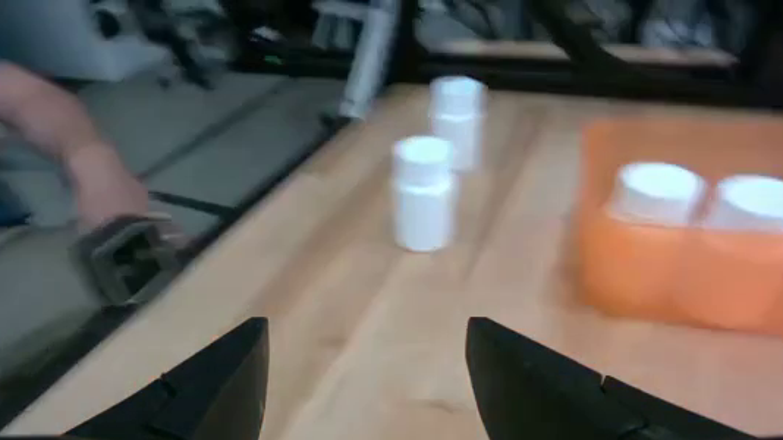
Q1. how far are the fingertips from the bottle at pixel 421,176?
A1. 21 cm

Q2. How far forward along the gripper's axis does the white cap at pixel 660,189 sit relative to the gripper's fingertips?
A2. 14 cm

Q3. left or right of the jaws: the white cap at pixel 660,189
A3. right

